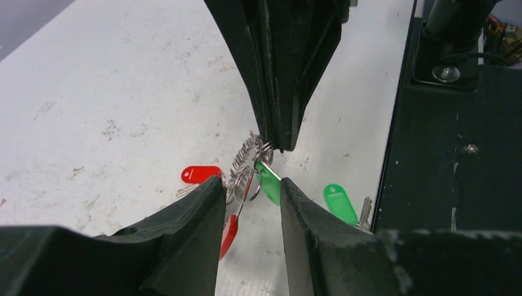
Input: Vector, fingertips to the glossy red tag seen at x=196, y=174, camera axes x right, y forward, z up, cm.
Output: (-6.7, 15.6, -0.9)
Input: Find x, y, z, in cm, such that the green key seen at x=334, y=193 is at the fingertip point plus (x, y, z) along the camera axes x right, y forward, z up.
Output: (8.1, 12.0, -2.6)
